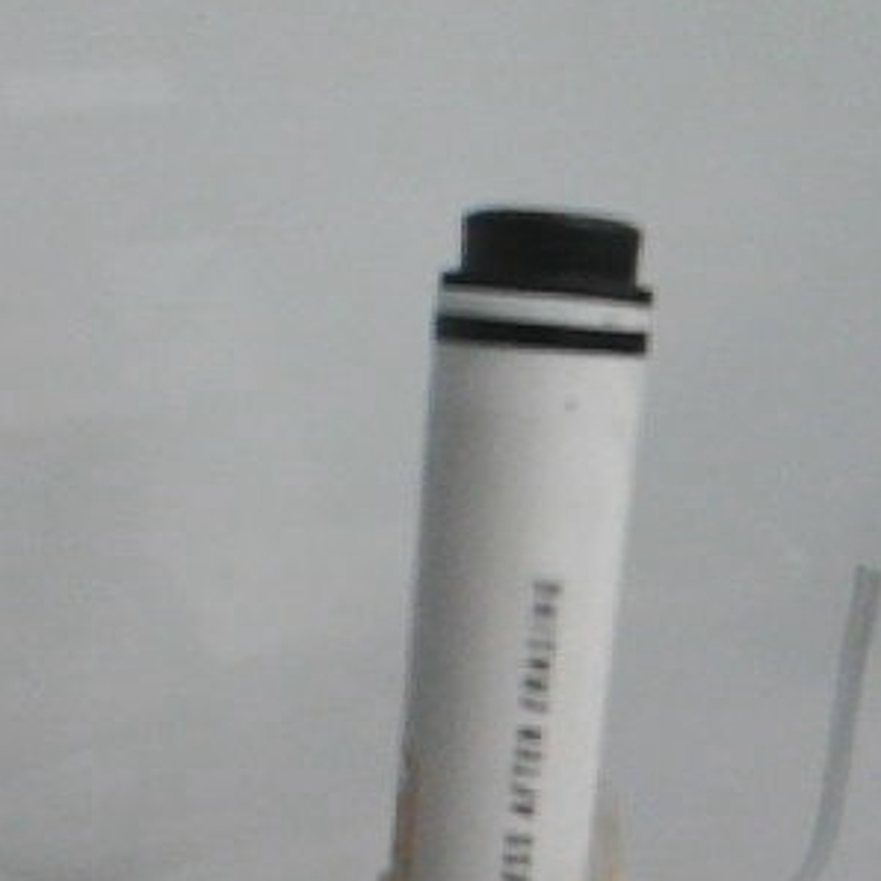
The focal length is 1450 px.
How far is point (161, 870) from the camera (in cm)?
19.8
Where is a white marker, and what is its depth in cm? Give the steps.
Position in the image: (539, 365)
Edge pixels: (401, 792), (592, 809)
Span in pixels = sqrt((592 - 401)**2 + (809 - 792)**2) = 192 px
Real span ~ 1.3 cm
Depth = focal length * real span / span in pixels = 1450 * 1.3 / 192 = 9.8 cm
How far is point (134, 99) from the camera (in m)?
0.146
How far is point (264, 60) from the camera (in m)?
0.151
